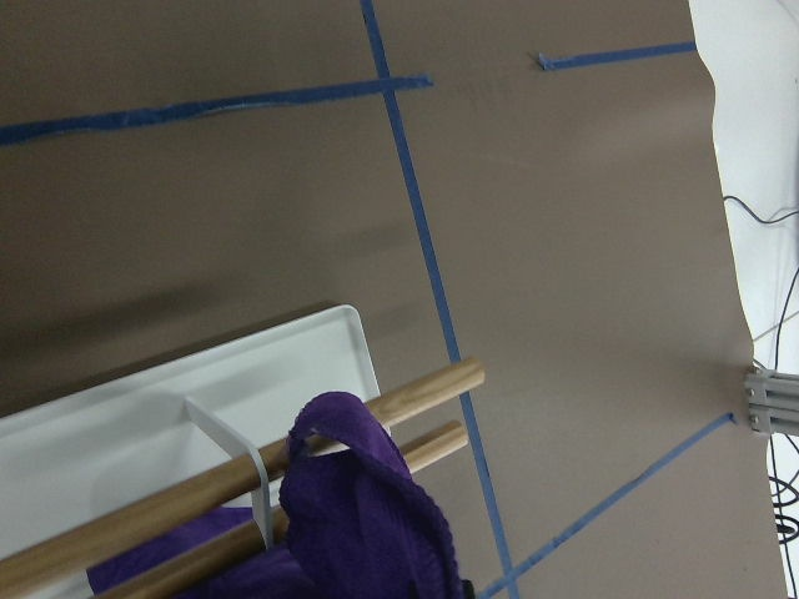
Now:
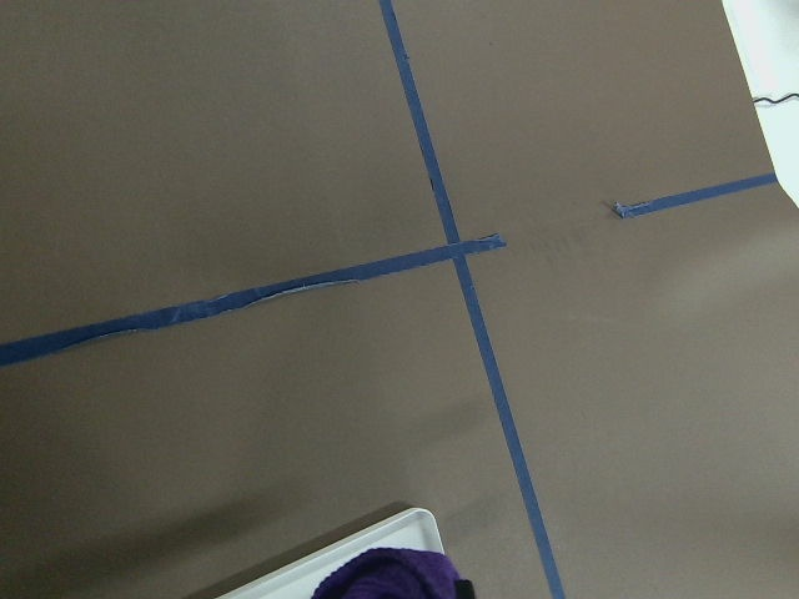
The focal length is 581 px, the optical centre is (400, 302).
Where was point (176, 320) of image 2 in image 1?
[126, 123]
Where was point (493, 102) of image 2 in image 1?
out of view
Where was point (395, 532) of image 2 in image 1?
[325, 324]
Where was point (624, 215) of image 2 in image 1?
[546, 67]
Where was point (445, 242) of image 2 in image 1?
[375, 77]
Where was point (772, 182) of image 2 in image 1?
[691, 50]
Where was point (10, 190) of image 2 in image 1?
out of view
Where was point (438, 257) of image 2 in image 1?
[369, 90]
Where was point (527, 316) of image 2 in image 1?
[449, 152]
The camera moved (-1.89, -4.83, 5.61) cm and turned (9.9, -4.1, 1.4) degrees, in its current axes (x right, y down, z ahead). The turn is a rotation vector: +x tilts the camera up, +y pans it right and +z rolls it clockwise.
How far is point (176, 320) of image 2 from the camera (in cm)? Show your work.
Match in image 1: (126, 123)
Lens distortion: small
With the camera's turn undone = (126, 123) rotated by (-9.9, 4.1, -1.4) degrees = (181, 238)
Disparity in y = 238 - 320 = -82 px
Pixels from centre = 238 - 302 = -64 px
Depth = (focal length × move down - pixels from centre × move ahead) / disparity = (581 × (-4.83) - (-64) × 5.61) / (-82) = (-2806.23 - (-359.04)) / (-82) = -2447.19 / (-82) = 29.8 cm
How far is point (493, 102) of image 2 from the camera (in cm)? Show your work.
Match in image 1: out of view, so can't triangulate
Depth by eye ≈ 42.0 cm
